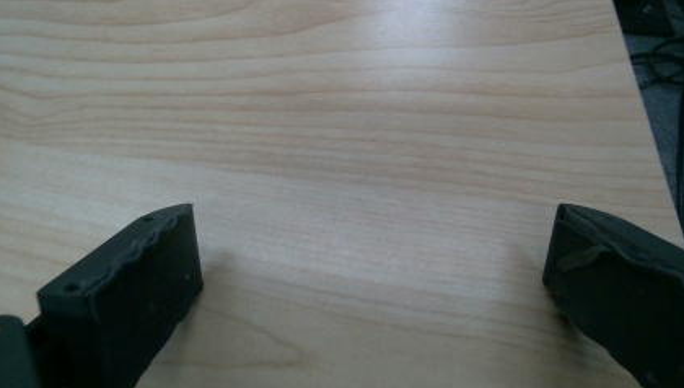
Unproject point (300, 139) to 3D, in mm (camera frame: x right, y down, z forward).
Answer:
(-14, -18, 118)

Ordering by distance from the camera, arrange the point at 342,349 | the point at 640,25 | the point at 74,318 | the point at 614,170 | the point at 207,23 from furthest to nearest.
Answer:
the point at 640,25 > the point at 207,23 > the point at 614,170 > the point at 342,349 > the point at 74,318

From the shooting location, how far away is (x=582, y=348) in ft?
0.296

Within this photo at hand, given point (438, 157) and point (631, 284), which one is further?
point (438, 157)

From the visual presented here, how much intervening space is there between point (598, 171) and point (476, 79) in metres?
0.051

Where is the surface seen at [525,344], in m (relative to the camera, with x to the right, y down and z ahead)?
(0.047, 0.039, 0.090)

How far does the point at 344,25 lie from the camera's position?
0.468ft

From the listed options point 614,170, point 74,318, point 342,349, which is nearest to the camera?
point 74,318

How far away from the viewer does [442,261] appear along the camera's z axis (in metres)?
0.100

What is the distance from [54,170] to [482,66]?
0.152 metres

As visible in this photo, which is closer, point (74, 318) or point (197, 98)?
point (74, 318)

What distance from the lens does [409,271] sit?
0.099 m

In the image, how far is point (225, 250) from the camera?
101mm

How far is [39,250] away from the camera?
0.100 meters

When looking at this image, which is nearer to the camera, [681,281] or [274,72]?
[681,281]

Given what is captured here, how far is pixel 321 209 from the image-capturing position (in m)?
0.107

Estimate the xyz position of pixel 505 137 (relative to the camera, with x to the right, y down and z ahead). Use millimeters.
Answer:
(55, -19, 119)

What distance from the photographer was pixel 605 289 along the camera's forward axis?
6.7 centimetres

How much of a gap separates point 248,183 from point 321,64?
55 millimetres

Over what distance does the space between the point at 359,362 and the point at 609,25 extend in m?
0.162

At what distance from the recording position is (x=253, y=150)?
116 mm

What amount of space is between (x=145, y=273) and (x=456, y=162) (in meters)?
0.092

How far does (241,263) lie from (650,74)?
58.18 inches
